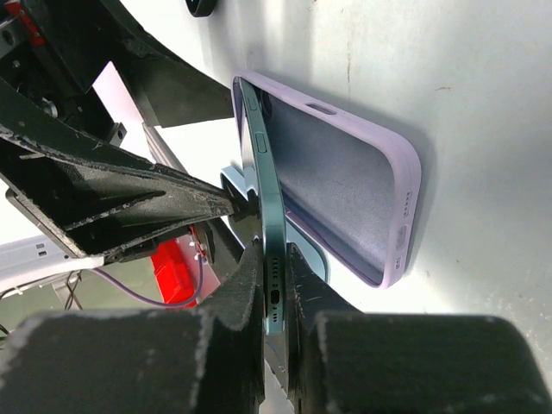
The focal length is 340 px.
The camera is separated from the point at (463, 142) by 10.7 centimetres.
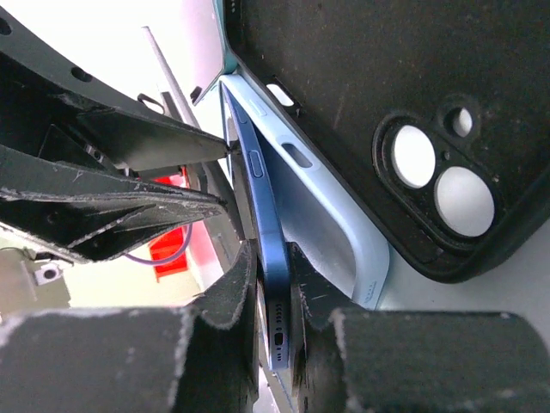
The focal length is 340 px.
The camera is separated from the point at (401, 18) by 7.6 centimetres.
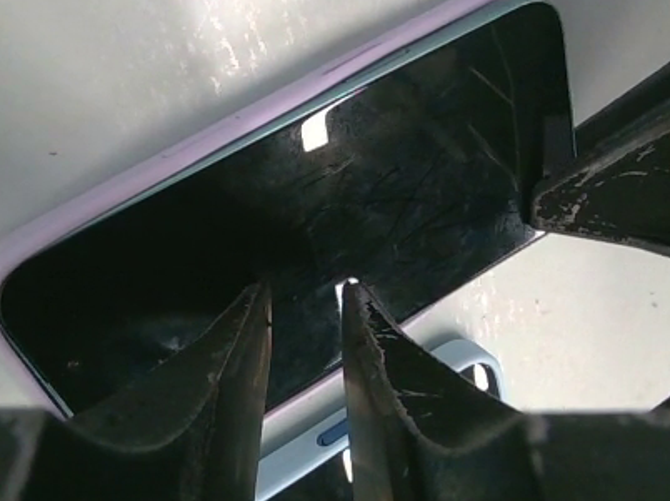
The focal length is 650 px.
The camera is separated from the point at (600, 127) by 18.1 centimetres.
